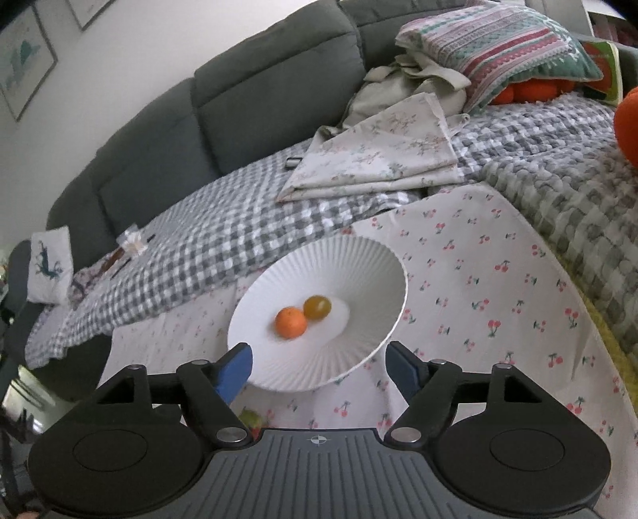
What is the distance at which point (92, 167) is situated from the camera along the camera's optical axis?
1017 millimetres

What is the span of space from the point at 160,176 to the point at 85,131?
674 millimetres

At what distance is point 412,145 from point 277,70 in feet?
1.898

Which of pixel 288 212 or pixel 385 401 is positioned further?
pixel 288 212

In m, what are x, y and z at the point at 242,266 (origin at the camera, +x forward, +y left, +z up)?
(0.489, 0.130, 0.016)

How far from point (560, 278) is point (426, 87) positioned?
0.434 meters

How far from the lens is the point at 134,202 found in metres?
0.999

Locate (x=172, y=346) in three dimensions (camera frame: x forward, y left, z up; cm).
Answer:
(45.7, 25.3, -12.1)

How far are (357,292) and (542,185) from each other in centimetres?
25.9

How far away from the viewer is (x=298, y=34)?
69.4cm

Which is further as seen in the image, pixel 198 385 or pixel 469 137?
pixel 469 137

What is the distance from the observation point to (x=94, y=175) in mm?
1008

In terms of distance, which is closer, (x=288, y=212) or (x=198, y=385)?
(x=198, y=385)

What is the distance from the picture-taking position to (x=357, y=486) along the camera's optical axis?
0.043 metres

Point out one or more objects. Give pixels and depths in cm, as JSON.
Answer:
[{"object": "orange fruit", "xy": [291, 322], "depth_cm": 33.0}, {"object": "white ribbed plate", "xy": [359, 280], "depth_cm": 34.9}, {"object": "yellow-brown fruit", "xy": [316, 306], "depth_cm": 33.9}]

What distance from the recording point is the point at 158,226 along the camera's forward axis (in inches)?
33.75

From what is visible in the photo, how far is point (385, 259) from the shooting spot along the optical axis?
0.327m

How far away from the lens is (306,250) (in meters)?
0.405
